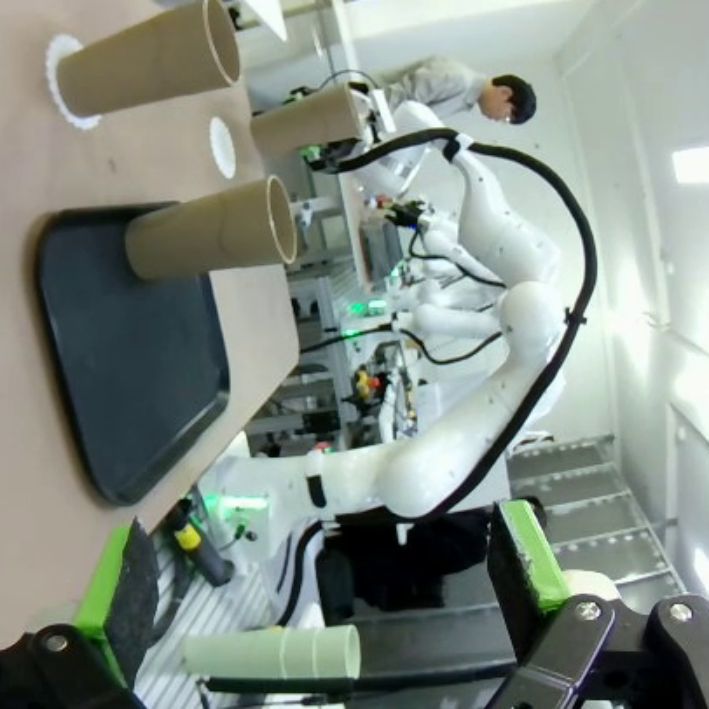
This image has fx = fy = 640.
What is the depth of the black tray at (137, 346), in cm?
62.6
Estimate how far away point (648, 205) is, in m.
3.74
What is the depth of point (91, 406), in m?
0.52
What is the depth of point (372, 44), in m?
3.91
